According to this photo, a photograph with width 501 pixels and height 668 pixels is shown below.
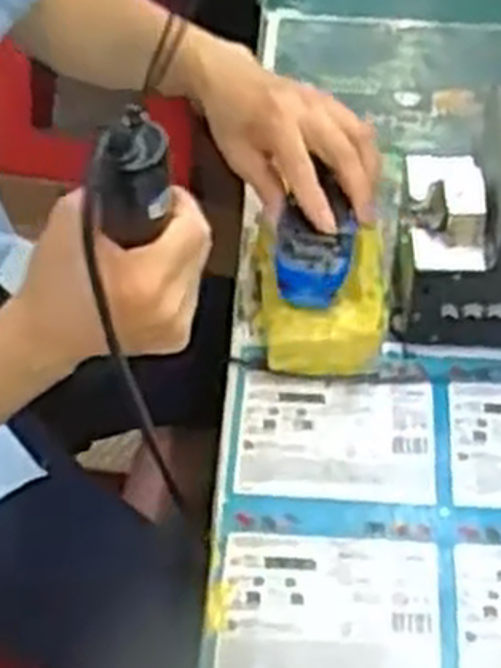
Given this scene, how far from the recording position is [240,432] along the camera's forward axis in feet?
2.616

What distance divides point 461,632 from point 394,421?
0.544 feet

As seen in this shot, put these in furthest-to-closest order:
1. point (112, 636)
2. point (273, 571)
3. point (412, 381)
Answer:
point (112, 636), point (412, 381), point (273, 571)

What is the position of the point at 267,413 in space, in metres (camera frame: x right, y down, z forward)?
(0.012, 0.055, 0.809)

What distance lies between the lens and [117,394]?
110.6cm

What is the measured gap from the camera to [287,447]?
791 millimetres

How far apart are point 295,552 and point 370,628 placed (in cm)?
7.2

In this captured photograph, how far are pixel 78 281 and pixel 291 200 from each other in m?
0.233

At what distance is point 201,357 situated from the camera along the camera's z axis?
118.1cm

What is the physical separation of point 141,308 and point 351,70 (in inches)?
19.92

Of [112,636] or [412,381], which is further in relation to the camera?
[112,636]

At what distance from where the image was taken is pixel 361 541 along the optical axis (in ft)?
2.416

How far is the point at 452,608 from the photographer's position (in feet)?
2.293

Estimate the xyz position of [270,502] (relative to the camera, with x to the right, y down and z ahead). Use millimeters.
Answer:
(13, 110, 760)

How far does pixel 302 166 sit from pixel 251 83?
0.216 feet

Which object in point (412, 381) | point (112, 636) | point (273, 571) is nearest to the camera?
point (273, 571)

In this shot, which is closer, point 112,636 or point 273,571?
point 273,571

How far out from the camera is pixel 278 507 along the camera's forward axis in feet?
2.481

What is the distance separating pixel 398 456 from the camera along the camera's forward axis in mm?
782

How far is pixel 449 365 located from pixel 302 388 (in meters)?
0.108

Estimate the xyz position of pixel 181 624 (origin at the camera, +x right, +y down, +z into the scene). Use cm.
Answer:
(-5.5, 22.9, 91.8)

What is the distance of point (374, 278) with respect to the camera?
83.1 cm
